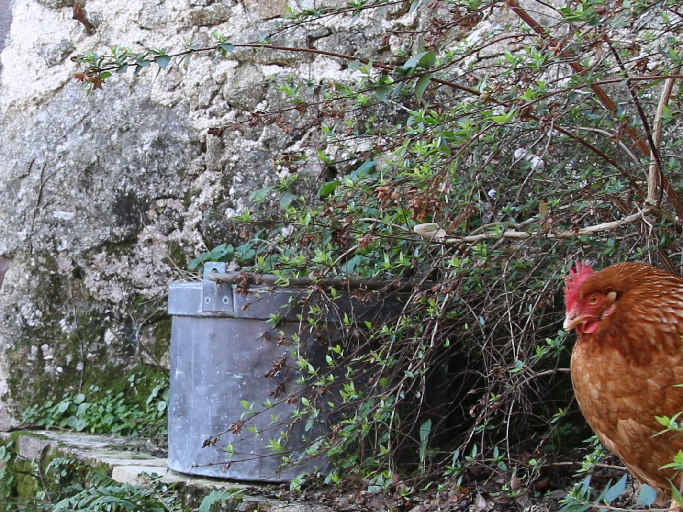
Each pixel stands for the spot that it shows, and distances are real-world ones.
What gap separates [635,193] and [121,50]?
0.89m

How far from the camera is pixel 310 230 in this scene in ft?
9.45

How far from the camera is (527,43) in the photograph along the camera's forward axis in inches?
118

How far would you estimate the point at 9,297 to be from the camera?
3501mm

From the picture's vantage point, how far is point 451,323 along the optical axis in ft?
9.05

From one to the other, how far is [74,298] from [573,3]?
1.27 m

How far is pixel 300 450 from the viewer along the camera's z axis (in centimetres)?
279

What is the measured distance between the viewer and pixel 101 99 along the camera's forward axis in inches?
134

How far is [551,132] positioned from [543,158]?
0.27 ft

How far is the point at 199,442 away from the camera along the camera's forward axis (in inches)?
110

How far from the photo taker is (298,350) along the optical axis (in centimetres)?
270

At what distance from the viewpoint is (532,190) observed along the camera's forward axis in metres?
2.80

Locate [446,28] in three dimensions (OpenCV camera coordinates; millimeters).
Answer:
(172, -385, 2823)

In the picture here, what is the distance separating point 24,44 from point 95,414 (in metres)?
0.82

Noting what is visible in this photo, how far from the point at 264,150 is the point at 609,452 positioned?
0.98m

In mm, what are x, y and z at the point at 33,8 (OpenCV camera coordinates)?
(-663, -537, 3478)

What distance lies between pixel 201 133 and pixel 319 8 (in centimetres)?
34

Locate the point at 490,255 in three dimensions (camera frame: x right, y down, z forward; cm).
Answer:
(23, 0, 264)
